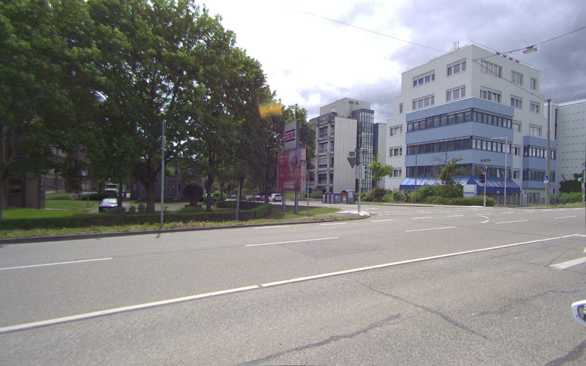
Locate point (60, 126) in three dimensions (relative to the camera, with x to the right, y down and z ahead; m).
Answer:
(-11.12, -2.67, 14.22)

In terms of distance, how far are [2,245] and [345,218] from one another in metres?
12.1

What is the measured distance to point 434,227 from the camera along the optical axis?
11.3 metres

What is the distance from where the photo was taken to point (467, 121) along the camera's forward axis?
4138 centimetres

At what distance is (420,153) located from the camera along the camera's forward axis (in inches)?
1893

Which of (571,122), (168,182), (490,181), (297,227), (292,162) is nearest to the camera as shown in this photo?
(297,227)

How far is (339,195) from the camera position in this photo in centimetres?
4681

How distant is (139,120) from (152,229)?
9.45 metres

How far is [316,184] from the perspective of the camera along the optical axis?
72359mm

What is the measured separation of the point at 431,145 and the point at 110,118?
43843mm

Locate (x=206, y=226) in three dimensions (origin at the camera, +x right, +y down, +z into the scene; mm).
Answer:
(-3197, 1419, 10817)

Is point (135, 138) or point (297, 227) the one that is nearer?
point (297, 227)

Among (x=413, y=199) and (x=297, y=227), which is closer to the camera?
(x=297, y=227)

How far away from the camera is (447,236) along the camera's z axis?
9.21 meters

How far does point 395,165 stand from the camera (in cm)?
5404

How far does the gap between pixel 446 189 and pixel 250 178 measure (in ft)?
72.8

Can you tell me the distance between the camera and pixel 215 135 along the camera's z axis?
57.3ft

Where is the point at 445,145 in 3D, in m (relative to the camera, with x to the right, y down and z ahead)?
(22.25, -5.62, 44.48)

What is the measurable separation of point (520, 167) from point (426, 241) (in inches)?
2069

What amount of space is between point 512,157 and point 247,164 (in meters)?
45.9

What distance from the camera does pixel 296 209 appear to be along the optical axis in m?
23.7

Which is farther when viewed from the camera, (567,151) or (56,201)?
(567,151)

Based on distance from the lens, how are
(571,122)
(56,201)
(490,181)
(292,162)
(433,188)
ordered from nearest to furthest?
(292,162) < (433,188) < (56,201) < (490,181) < (571,122)
